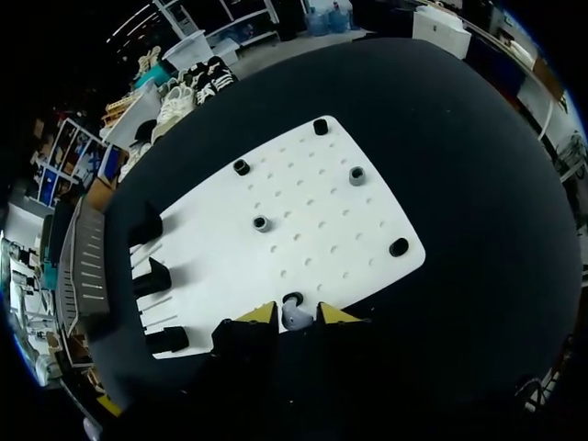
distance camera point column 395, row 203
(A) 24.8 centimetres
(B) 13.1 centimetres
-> B
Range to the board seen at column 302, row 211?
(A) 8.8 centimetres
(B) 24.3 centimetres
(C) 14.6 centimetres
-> C
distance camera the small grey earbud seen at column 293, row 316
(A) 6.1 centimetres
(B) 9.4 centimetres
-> B
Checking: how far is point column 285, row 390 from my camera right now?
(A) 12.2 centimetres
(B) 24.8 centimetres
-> A
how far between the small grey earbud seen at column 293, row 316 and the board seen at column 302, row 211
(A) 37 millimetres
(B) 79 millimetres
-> B
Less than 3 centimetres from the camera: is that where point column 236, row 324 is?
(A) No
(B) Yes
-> A
